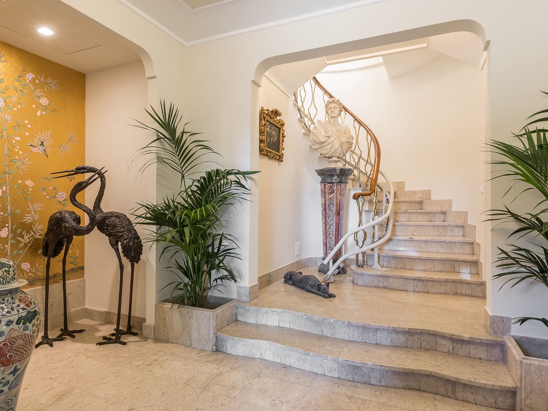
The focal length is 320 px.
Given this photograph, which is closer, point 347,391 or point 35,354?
point 347,391

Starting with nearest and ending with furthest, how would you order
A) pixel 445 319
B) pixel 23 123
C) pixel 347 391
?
pixel 347 391 → pixel 445 319 → pixel 23 123

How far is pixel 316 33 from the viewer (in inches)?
111

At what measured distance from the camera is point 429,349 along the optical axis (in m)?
2.36

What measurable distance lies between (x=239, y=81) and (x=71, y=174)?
174cm

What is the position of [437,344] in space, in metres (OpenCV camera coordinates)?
(1.18, 1.00, 2.34)

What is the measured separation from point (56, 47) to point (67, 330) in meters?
2.70

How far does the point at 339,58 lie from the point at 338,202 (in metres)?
1.93

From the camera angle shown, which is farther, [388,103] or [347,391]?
[388,103]

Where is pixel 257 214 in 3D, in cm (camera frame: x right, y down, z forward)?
(-17, 9, 323)

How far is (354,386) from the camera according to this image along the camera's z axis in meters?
2.22

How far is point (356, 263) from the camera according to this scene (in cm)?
425

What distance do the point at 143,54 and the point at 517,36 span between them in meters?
2.95

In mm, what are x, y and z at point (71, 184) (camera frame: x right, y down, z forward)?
(-2212, -225, 3537)

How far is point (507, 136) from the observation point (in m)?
2.23

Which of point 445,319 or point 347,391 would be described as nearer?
point 347,391

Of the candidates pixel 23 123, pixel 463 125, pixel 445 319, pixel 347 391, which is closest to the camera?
pixel 347 391

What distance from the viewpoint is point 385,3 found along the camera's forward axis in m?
2.59

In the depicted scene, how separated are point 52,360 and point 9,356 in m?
1.44

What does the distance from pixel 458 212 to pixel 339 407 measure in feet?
11.5

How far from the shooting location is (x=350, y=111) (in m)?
5.17

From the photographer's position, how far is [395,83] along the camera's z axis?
5381mm

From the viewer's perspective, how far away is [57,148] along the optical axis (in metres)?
3.38
